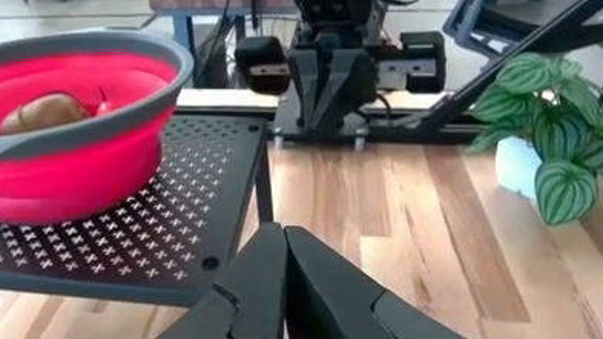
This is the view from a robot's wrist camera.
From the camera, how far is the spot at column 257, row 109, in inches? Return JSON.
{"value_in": 29.4}
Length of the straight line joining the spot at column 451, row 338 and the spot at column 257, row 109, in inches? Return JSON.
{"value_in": 27.5}
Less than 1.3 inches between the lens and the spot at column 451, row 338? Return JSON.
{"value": false}
